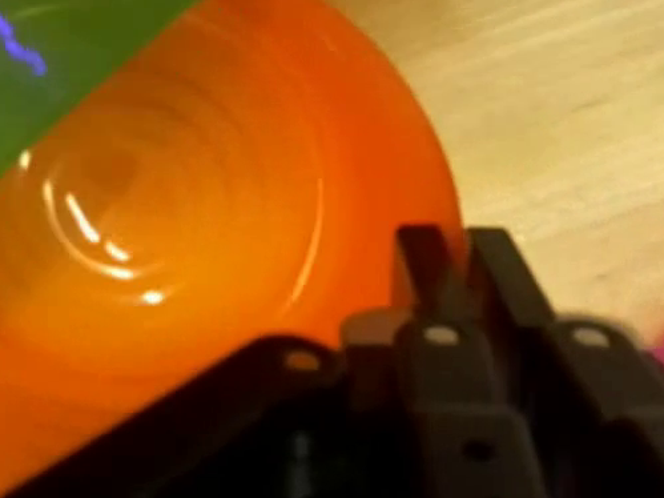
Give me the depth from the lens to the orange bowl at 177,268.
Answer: 0.224 m
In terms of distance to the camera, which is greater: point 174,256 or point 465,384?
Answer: point 174,256
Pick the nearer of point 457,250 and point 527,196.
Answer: point 457,250
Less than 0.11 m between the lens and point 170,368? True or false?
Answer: false
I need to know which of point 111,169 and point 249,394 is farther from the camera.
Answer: point 111,169
